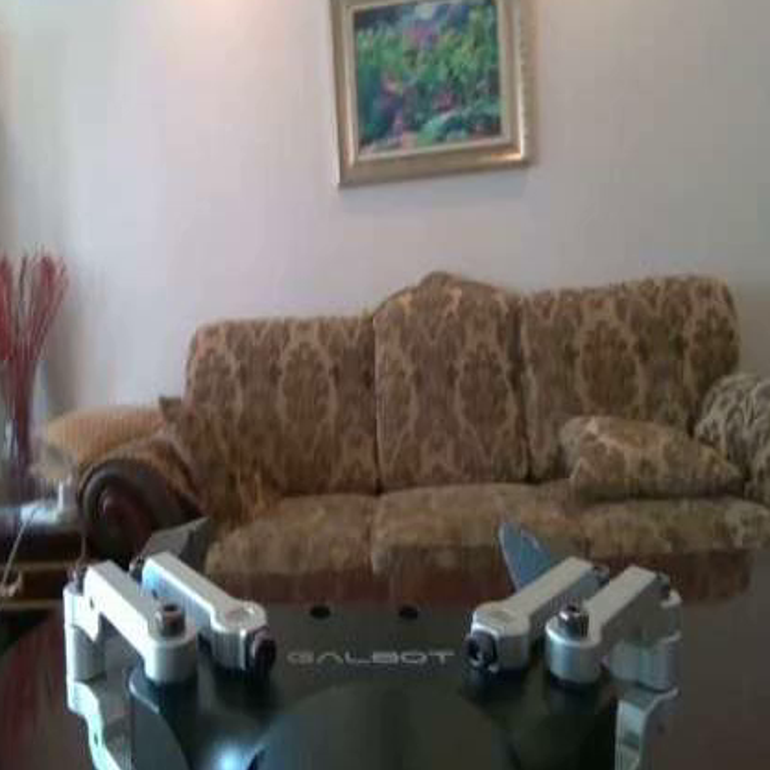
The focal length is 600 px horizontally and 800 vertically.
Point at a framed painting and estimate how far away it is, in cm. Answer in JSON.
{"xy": [431, 67], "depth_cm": 247.0}
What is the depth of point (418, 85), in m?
2.482
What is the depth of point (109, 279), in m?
2.678
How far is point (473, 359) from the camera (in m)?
2.172
